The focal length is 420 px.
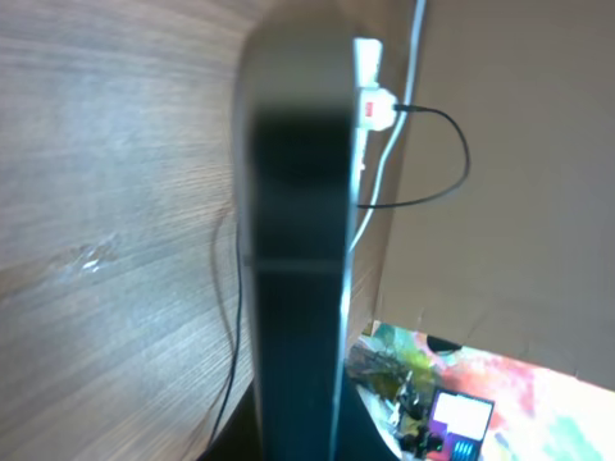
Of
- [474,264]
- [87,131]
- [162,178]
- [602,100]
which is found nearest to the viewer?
[87,131]

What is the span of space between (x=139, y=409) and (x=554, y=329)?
828mm

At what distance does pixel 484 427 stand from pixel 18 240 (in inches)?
99.44

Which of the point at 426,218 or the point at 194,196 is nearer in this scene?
the point at 194,196

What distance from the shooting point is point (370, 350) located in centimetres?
240.9

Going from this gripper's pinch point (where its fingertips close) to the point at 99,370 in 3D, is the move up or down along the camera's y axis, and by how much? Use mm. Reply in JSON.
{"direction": "down", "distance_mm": 53}

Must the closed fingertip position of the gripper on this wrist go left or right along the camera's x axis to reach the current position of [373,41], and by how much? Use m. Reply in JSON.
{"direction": "right", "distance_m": 0.081}

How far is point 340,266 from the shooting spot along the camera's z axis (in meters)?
0.047

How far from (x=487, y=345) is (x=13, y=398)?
896mm

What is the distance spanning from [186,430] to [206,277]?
14.2 cm

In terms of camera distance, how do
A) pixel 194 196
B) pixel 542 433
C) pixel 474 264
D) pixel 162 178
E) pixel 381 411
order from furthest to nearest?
pixel 542 433, pixel 381 411, pixel 474 264, pixel 194 196, pixel 162 178

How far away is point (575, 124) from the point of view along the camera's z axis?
0.757 meters

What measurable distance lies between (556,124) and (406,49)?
1.033 ft

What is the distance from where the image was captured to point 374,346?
8.060 feet

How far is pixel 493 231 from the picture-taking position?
846 millimetres

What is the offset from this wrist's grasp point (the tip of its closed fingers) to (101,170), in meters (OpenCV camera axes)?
(-0.110, -0.066, 0.128)

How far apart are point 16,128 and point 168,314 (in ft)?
0.540

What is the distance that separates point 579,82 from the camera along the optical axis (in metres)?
0.743

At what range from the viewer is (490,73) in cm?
79.6

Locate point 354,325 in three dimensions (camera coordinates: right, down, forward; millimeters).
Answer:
(94, 194, 844)

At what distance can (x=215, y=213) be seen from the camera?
32.7 cm

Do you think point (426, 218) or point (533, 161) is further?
point (426, 218)

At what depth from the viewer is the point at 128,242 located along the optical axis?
25.3 centimetres

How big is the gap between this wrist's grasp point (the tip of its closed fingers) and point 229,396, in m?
0.361

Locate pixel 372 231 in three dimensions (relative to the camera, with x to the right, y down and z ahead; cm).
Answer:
(12.4, 0.1, 80.0)

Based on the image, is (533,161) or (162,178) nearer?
(162,178)

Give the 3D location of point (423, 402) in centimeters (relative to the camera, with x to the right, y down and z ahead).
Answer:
(63.2, 94.1, 225.9)
